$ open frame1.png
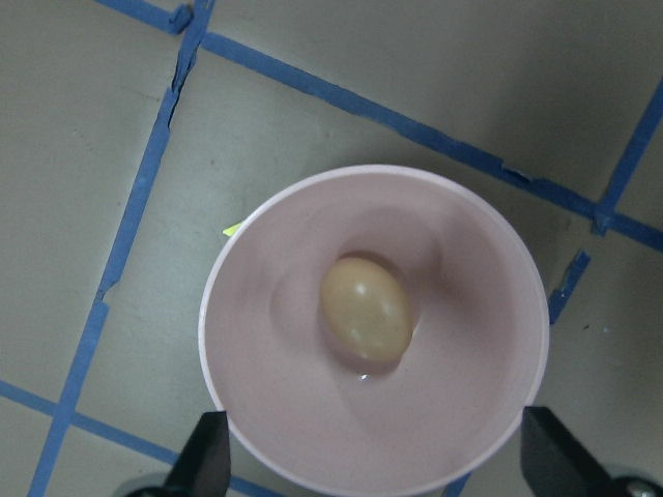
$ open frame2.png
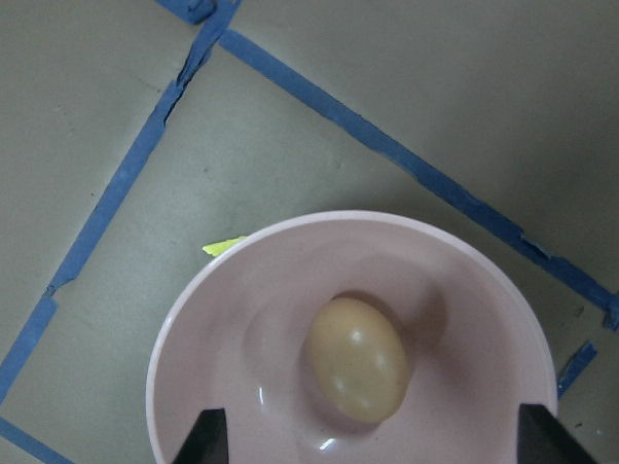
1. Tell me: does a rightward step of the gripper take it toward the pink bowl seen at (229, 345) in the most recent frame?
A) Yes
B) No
B)
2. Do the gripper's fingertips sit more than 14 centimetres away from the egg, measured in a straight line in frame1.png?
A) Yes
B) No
B)
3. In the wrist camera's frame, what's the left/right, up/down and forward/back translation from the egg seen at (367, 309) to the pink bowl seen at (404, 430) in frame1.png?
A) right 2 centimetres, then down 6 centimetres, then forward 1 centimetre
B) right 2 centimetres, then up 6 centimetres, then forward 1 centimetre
A)
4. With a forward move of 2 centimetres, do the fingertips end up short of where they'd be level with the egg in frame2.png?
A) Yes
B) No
A)
